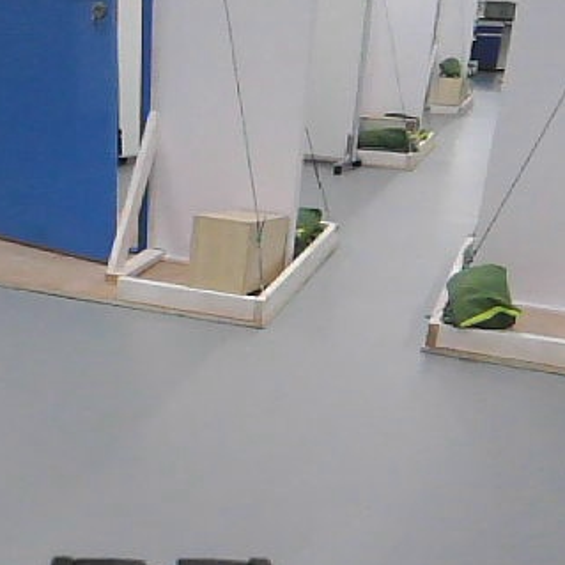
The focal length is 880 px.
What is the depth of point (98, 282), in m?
3.078
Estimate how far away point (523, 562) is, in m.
1.698
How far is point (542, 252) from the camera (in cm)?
286.9
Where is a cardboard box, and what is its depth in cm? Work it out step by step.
Position in the image: (238, 248)
Opposite edges: (236, 293), (242, 212)
Size in the image = √((242 − 236)² + (293 − 212)²) = 81 px
True size ≈ 25.6 cm
Distance = focal length × true size / size in the image = 880 × 25.6 / 81 = 278.1 cm
